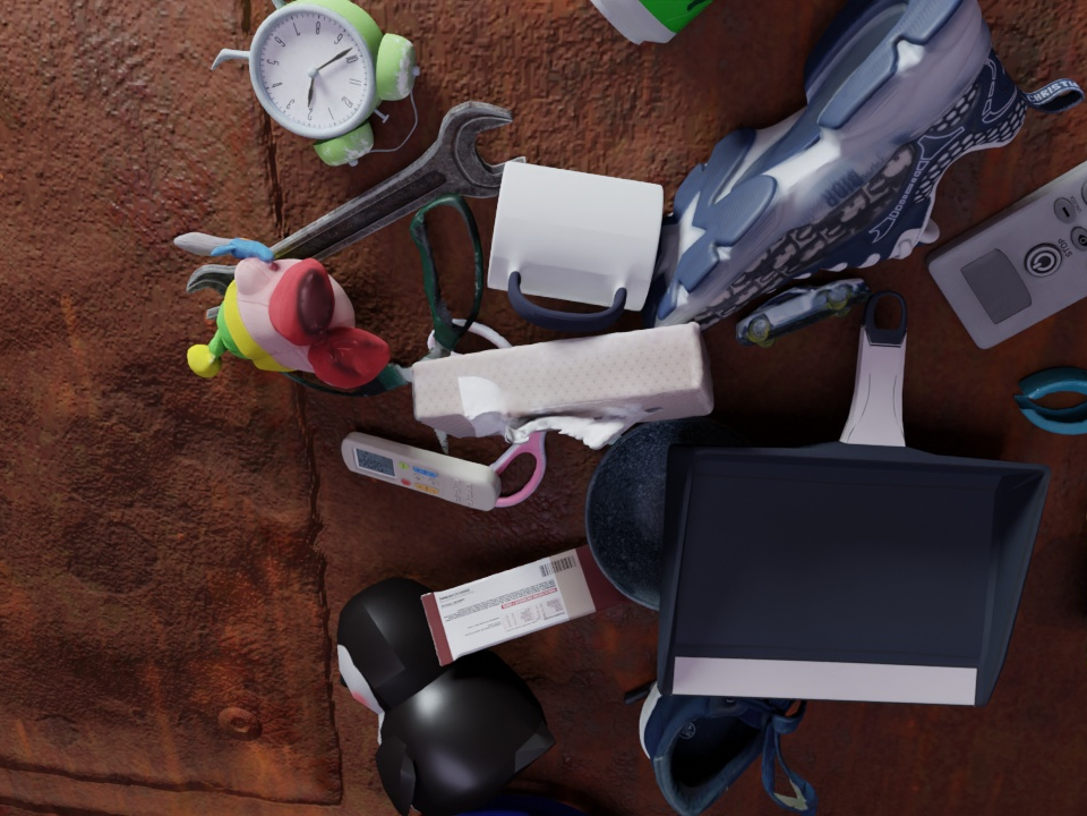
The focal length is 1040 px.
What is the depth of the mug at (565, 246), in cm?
63.8
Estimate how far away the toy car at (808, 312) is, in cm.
67.5
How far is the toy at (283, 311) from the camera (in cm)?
69.2
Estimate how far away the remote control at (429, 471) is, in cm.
77.9
